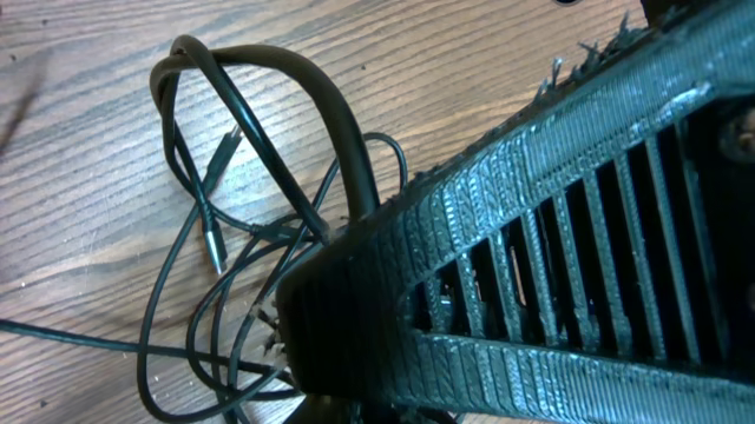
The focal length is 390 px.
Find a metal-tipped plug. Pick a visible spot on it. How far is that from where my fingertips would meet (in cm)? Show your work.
Where the fingertips would meet: at (374, 348), depth ≈ 9.5 cm
Metal-tipped plug: at (214, 234), depth ≈ 24.6 cm
Ahead = object depth - fingertip depth = 24.6 - 9.5 = 15.1 cm
Right of the fingertips ≈ -10.5 cm
Down from the fingertips ≈ -1.9 cm
Distance = √(ahead² + right² + down²) = √(15.1² + (-10.5)² + (-1.9)²) = 18.5 cm
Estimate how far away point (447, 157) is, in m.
0.326
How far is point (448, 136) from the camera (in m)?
0.329
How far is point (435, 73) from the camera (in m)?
0.328
